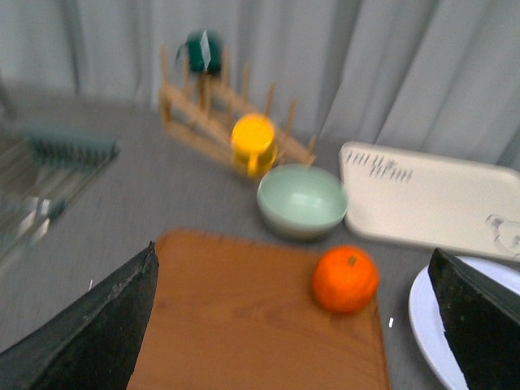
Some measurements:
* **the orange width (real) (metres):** 0.070
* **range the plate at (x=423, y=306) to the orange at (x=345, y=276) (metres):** 0.120
